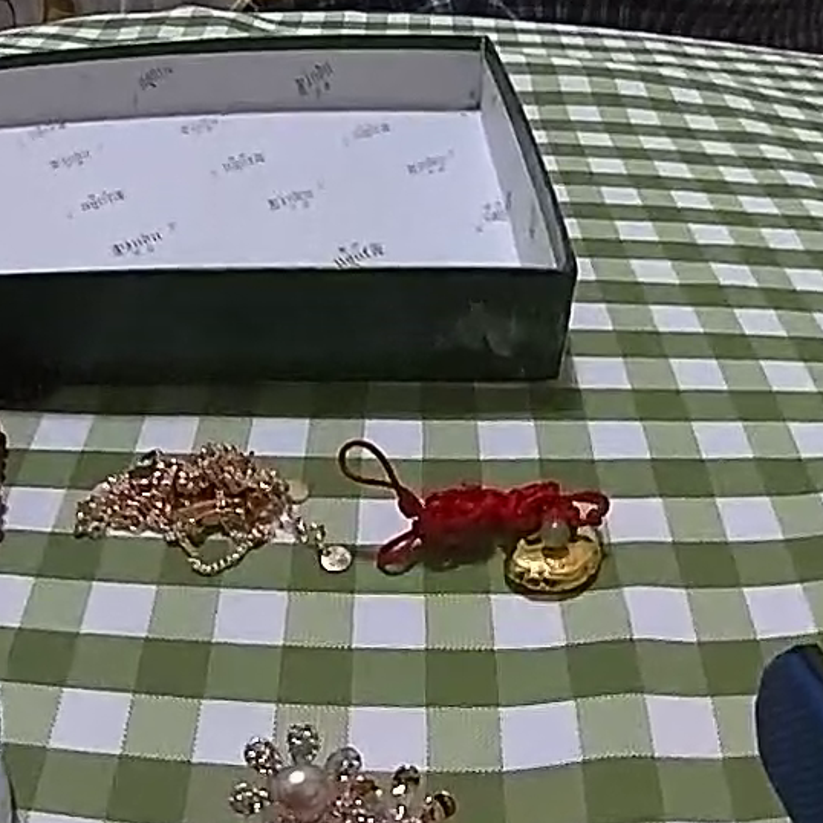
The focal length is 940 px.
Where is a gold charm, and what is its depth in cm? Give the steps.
Location: (548, 568)
Edge pixels: (505, 564), (601, 564)
Span in pixels = 601 - 505 = 96 px
Real span: about 2.1 cm
Depth = focal length * real span / span in pixels = 940 * 2.1 / 96 = 20.6 cm
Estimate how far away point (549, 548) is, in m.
0.199
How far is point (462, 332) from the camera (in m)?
0.244
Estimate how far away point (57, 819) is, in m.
0.152
